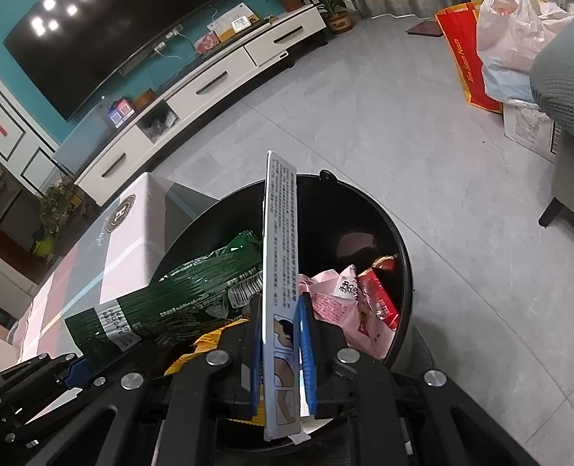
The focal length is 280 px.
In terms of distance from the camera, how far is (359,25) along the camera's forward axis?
5.753ft

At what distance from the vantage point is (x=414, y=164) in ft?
2.439

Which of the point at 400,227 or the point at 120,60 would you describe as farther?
the point at 120,60

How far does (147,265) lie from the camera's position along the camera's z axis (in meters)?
0.297

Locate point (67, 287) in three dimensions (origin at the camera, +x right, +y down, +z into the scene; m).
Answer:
(-0.406, 0.102, 0.404)

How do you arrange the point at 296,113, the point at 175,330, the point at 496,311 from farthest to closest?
the point at 296,113 → the point at 496,311 → the point at 175,330

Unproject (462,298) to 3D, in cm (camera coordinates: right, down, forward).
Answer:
(35.4, 13.3, 48.2)

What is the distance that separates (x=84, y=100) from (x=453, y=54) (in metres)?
2.118

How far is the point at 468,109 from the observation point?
0.749 meters

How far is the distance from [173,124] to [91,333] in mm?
1823

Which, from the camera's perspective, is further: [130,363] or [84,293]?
[84,293]

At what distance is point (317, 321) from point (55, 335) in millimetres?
487

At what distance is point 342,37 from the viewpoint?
1.710 m

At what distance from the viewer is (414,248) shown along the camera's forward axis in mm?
605

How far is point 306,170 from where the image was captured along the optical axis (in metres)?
0.963

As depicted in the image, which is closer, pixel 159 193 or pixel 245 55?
pixel 159 193

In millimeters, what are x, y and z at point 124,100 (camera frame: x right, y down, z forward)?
(-1050, -854, 1473)

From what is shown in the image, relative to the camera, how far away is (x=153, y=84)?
1635 mm

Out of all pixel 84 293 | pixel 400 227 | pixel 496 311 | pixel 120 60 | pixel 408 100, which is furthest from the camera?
pixel 120 60

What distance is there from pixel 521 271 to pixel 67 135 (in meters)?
2.512

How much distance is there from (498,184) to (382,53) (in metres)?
1.124

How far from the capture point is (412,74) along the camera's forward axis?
102.0 centimetres

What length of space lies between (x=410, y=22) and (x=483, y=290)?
1.896 meters
